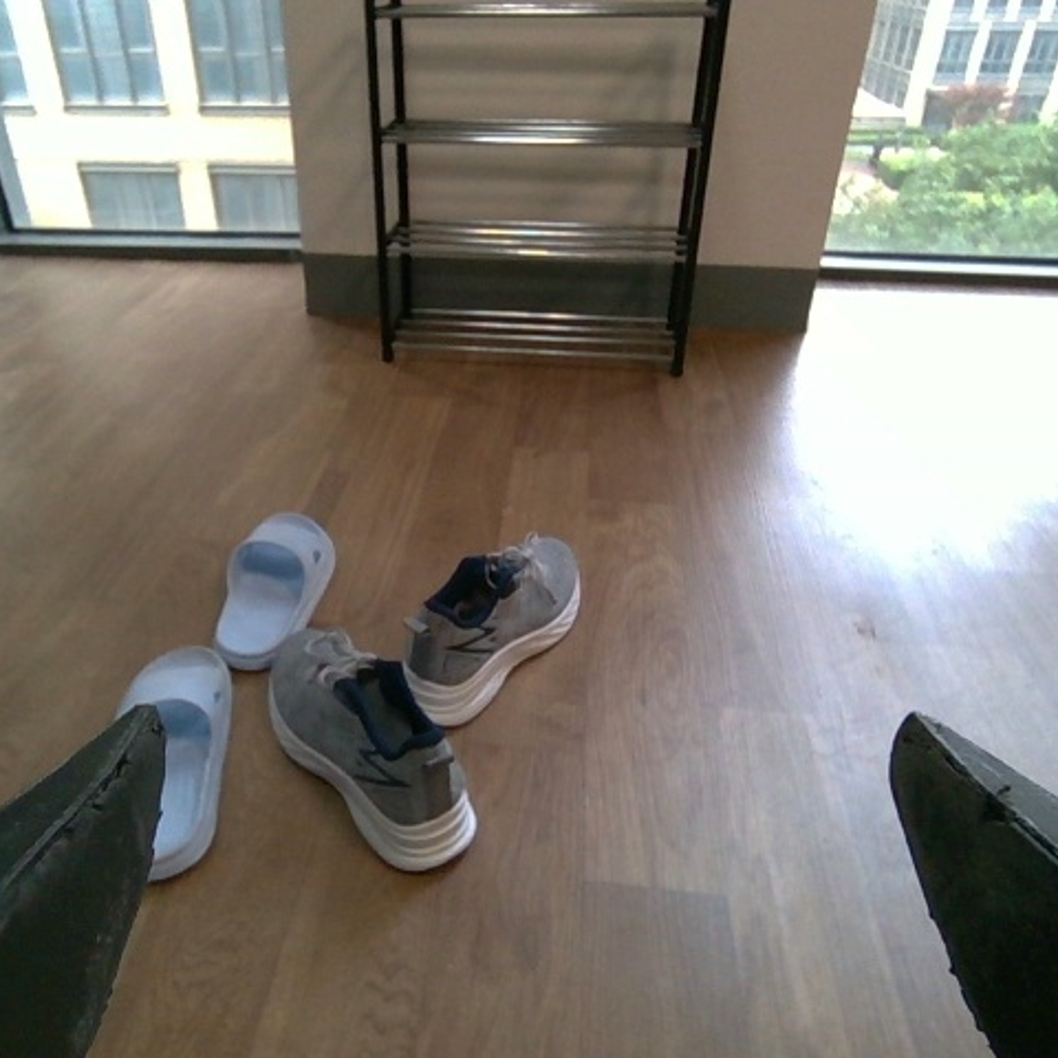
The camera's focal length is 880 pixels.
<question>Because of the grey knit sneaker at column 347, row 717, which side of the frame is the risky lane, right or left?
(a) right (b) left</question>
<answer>b</answer>
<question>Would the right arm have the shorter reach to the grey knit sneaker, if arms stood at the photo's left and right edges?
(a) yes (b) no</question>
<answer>b</answer>
